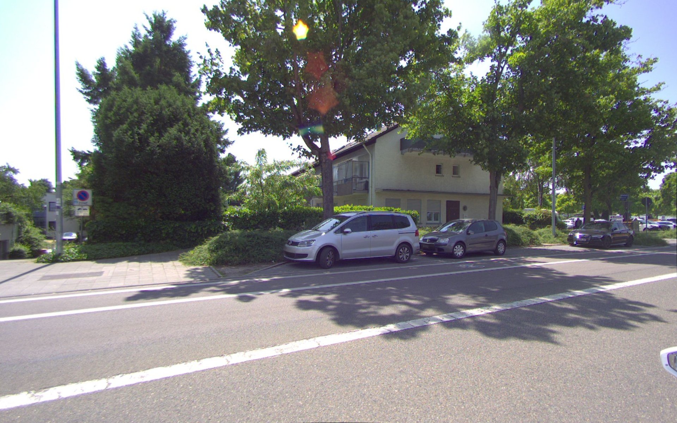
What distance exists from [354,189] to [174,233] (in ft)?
45.6

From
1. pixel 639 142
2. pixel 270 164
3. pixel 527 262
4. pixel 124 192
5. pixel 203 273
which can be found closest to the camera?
pixel 203 273

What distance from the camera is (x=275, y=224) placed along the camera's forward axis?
16.4 metres

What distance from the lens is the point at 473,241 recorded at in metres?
13.9

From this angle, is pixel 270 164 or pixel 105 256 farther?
pixel 270 164

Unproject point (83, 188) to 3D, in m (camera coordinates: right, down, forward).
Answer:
(-9.61, -0.90, 12.96)

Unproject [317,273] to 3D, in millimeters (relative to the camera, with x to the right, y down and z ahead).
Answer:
(-637, 1520, 9201)

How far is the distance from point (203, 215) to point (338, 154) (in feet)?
57.2

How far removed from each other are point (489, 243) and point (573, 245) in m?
7.37

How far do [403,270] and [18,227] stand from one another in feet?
129

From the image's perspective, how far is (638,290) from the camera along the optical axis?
6.83 meters

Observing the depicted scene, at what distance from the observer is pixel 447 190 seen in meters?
25.7

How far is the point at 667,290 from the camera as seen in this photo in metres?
6.88

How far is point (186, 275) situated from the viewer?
878 centimetres

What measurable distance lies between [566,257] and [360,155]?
16.7m

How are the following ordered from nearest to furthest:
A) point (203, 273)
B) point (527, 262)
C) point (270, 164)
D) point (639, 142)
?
point (203, 273), point (527, 262), point (270, 164), point (639, 142)

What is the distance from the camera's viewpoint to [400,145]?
25.2 metres

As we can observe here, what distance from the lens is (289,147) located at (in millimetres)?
14649

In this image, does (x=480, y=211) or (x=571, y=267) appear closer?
(x=571, y=267)

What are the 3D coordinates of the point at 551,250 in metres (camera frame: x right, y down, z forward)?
(9.46, 1.59, 15.62)

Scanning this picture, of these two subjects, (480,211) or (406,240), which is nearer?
(406,240)

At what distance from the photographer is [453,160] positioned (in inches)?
1081

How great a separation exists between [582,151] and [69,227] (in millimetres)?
70201
